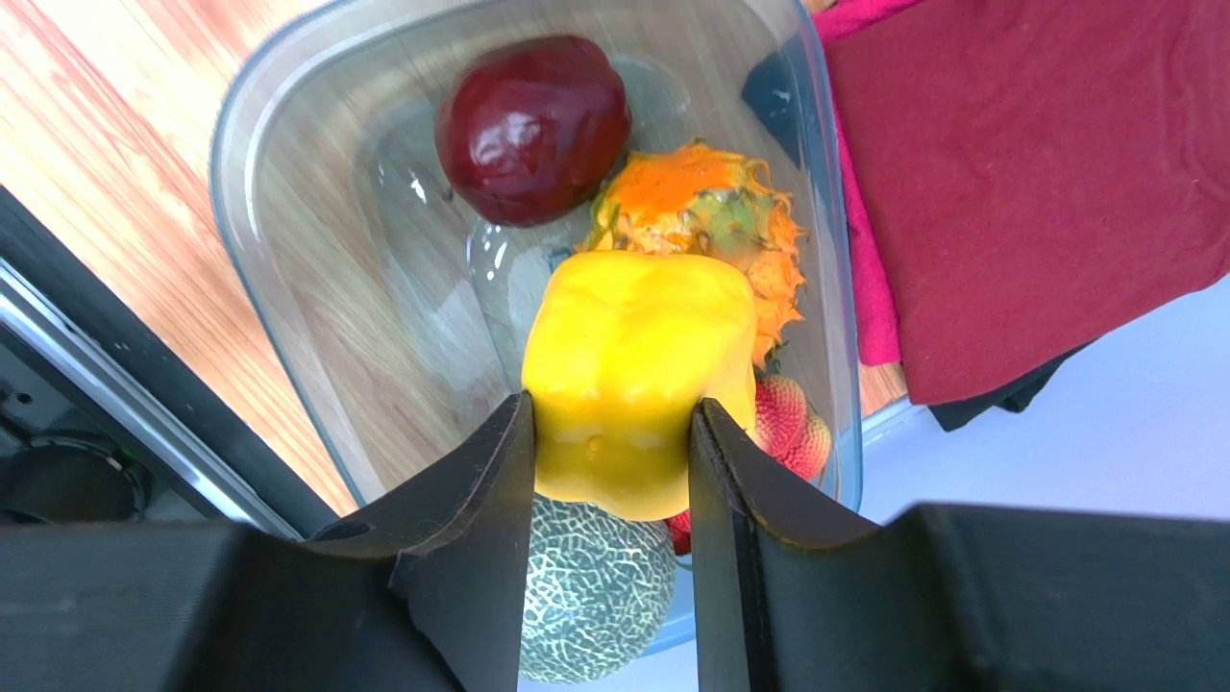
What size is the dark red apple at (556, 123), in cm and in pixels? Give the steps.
True size ~ 8.2 cm
Endpoints: (442, 162), (626, 100)
Size in pixels = sqrt((626 - 442)**2 + (162 - 100)**2) = 194 px
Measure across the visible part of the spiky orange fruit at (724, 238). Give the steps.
True size ~ 9.1 cm
Endpoints: (621, 171), (798, 287)
Size in pixels = sqrt((798 - 621)**2 + (287 - 171)**2) = 212 px
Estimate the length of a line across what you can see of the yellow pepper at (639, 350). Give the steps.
True size ~ 7.0 cm
Endpoints: (636, 520), (641, 254)
Size in pixels = sqrt((641 - 636)**2 + (520 - 254)**2) = 266 px
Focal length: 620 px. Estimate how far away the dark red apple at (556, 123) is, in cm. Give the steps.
Distance = focal length * true size / size in pixels = 620 * 8.2 / 194 = 26.2 cm
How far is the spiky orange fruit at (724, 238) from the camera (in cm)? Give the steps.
Distance = focal length * true size / size in pixels = 620 * 9.1 / 212 = 26.6 cm
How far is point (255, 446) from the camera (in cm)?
36.3
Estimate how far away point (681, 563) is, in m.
0.350
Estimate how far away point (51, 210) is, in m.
0.289
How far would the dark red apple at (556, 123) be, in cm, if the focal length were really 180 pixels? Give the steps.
Distance = focal length * true size / size in pixels = 180 * 8.2 / 194 = 7.6 cm
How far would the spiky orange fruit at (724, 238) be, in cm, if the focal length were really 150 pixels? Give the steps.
Distance = focal length * true size / size in pixels = 150 * 9.1 / 212 = 6.4 cm
